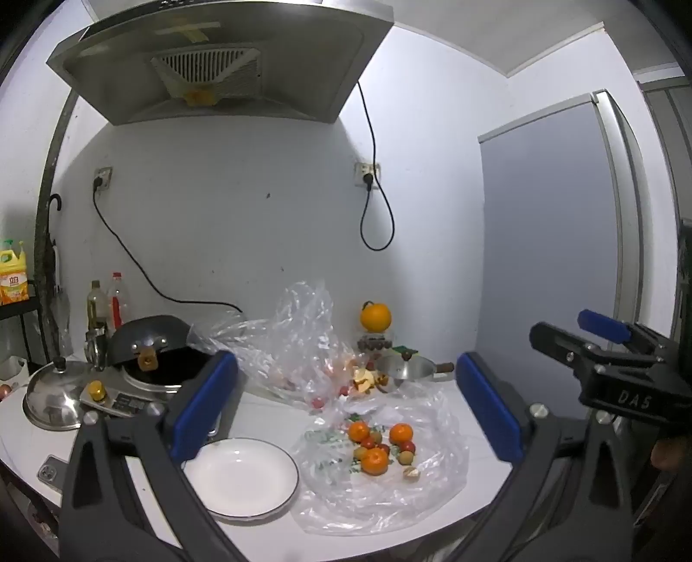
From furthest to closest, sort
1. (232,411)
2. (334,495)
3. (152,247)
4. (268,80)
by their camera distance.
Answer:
(152,247)
(268,80)
(232,411)
(334,495)

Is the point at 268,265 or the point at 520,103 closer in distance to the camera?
the point at 268,265

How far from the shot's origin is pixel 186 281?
748 mm

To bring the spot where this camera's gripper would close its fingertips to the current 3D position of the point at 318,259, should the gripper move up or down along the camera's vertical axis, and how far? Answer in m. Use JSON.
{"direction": "up", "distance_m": 0.101}

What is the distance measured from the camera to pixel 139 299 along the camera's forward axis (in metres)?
0.696

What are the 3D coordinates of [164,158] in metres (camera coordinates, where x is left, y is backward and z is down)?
(0.619, -0.690, -0.418)

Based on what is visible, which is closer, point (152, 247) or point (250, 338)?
point (250, 338)

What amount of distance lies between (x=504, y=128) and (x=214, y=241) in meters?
1.004

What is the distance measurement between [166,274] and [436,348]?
1.043m

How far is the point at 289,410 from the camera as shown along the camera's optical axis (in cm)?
54.3

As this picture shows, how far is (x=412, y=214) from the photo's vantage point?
0.940 metres

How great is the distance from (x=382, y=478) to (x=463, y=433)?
0.698ft

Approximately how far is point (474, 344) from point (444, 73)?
4.347 ft

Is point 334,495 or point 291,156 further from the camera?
point 291,156

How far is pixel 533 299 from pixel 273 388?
724 mm

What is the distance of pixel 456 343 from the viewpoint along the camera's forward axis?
1038 millimetres

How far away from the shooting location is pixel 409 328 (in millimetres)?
968

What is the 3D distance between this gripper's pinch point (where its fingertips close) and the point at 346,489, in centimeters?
33.4

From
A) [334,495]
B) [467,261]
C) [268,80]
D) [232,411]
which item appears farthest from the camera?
[467,261]

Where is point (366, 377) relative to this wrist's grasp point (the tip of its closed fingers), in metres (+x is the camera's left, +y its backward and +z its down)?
(-0.064, -0.571, 0.239)

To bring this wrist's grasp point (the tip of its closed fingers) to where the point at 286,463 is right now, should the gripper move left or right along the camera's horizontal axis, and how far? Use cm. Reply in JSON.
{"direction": "left", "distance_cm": 9.0}

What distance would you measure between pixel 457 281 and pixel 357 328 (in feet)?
1.505

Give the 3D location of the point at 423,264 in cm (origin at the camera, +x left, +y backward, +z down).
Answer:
(-29.7, -96.5, -5.7)

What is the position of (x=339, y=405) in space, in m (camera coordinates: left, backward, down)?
(0.009, -0.488, 0.253)

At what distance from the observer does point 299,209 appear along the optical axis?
0.833 metres

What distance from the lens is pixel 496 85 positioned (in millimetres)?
1055

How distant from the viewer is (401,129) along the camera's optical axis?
908 mm
